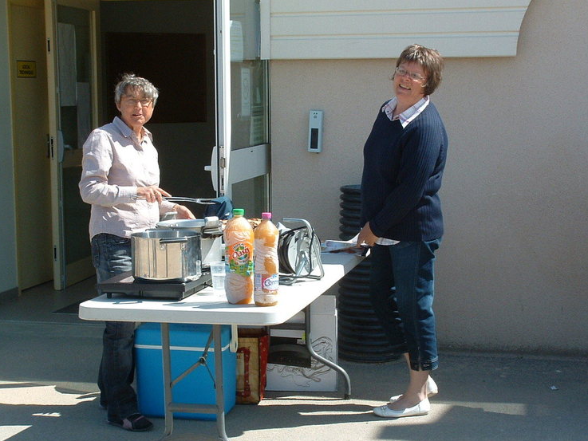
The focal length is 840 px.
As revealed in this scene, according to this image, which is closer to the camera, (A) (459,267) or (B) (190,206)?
(A) (459,267)

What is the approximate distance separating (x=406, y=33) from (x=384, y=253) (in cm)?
157

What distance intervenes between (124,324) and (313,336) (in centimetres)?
107

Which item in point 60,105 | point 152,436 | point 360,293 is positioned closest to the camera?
point 152,436

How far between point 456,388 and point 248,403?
1.15 m

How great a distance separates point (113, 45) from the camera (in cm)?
891

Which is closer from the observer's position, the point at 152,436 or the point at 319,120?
the point at 152,436

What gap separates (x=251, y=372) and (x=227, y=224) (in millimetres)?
1395

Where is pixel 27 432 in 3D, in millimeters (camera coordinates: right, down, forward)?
(-1290, 1027, 4044)

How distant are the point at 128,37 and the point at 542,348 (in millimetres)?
5764

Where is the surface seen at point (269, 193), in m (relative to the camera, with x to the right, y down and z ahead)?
(-0.16, -0.18, 5.48)

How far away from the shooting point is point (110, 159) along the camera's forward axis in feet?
12.9

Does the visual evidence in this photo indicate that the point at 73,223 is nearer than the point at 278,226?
No

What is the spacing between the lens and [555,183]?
5025 millimetres

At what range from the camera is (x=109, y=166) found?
3912 millimetres

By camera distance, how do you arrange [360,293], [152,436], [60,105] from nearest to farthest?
[152,436] < [360,293] < [60,105]

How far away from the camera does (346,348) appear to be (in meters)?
5.09

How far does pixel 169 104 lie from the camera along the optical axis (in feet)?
30.4

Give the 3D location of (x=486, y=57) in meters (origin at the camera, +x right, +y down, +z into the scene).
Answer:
(1.14, -0.97, 4.98)

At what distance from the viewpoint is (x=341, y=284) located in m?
5.15

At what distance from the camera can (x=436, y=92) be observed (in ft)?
16.7

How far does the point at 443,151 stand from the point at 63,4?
3.92 metres

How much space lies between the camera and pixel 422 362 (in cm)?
409
